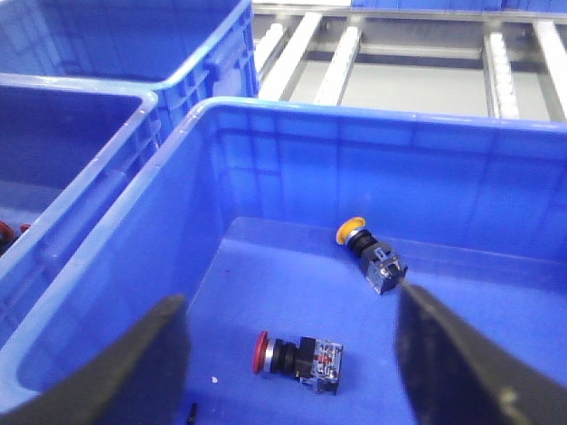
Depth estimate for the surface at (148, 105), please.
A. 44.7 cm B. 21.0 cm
A
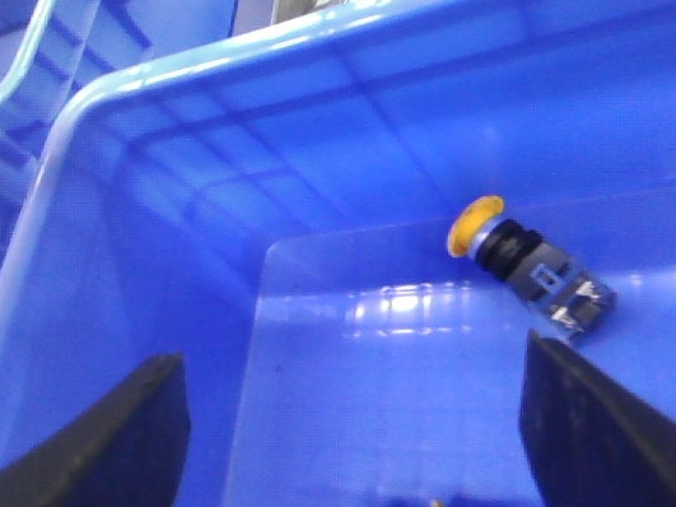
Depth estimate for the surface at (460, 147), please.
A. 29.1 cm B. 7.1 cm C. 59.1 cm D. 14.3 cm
A
